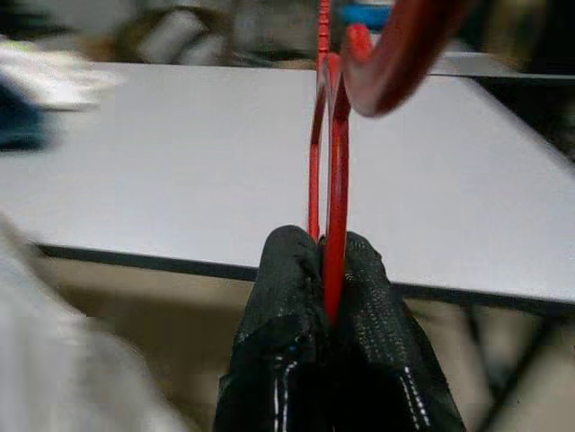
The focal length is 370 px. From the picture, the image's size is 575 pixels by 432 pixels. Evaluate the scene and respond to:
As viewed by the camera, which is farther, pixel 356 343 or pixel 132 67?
pixel 132 67

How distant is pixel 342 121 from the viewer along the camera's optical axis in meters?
0.072

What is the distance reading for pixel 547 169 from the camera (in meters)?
0.428

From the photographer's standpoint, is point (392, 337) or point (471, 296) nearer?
point (392, 337)

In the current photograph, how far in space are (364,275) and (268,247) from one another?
0.021 meters

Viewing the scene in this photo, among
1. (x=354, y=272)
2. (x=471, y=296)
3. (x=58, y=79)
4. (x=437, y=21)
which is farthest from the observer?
(x=58, y=79)

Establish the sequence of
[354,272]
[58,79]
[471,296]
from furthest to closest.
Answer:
[58,79] → [471,296] → [354,272]

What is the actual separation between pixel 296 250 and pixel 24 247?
0.312 metres

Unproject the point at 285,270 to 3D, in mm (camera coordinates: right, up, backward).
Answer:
(0, -11, -67)

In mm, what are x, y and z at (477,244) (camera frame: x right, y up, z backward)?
(170, -27, -320)

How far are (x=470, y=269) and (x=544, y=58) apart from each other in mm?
813

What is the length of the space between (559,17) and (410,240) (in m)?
0.832

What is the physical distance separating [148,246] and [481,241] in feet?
0.958

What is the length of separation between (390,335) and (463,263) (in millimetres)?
276

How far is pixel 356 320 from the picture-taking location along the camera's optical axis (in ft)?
0.201

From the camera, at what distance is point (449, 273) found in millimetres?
290

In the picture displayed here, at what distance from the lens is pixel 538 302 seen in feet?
0.906

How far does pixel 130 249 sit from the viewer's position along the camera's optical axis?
0.987 ft

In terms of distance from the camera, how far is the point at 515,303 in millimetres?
279

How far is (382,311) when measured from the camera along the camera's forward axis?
0.202 feet

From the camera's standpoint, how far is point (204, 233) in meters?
0.324

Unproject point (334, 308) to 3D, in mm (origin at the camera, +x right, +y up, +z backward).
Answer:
(9, -17, -67)

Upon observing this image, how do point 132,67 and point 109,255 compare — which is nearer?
point 109,255
